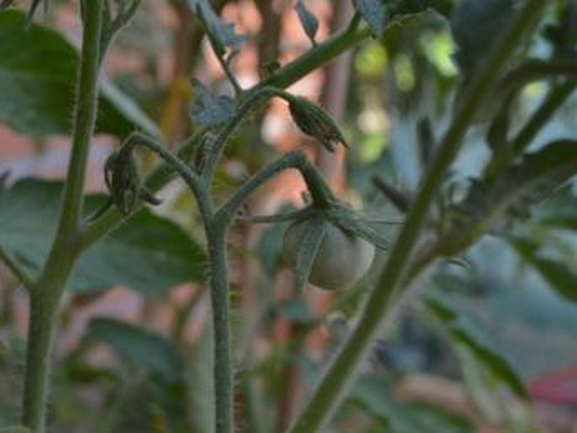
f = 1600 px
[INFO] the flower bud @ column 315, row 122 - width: 0.6 centimetres
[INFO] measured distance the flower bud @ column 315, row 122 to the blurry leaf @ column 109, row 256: 14.4 centimetres
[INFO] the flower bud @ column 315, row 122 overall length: 1.5 centimetres
